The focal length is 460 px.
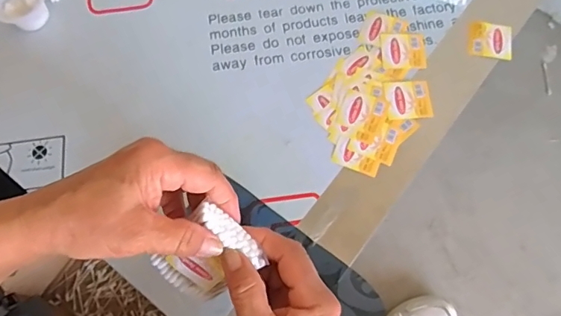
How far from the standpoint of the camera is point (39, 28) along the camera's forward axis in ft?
1.56

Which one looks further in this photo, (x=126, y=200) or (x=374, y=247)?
(x=374, y=247)

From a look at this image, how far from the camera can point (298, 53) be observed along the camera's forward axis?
460 millimetres

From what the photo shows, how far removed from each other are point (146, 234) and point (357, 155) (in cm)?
22.4

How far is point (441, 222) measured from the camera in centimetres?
84.8

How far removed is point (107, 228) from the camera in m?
0.25

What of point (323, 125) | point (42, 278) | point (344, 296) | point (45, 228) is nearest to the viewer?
point (45, 228)

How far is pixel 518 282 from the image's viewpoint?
0.82m

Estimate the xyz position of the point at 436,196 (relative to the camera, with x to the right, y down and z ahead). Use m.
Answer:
(0.294, 0.073, 0.861)

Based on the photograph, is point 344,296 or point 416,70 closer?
point 344,296

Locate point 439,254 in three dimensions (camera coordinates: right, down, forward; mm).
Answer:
(291, 177, 836)

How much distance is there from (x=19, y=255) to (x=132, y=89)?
24.0 centimetres

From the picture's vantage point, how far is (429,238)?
841 mm

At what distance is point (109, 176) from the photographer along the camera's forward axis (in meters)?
0.26

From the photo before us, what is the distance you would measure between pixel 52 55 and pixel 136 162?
28.4 cm

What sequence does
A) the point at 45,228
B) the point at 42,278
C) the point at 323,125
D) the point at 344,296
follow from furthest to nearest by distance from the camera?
1. the point at 42,278
2. the point at 323,125
3. the point at 344,296
4. the point at 45,228

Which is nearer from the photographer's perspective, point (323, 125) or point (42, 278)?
point (323, 125)

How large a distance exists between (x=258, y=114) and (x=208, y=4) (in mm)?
137

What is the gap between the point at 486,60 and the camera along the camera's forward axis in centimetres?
45.2

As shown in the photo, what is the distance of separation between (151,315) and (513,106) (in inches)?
31.39

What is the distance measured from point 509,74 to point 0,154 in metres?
0.90

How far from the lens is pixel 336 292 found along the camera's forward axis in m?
0.39

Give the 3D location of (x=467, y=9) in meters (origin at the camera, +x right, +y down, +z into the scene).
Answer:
(0.193, -0.154, 0.471)
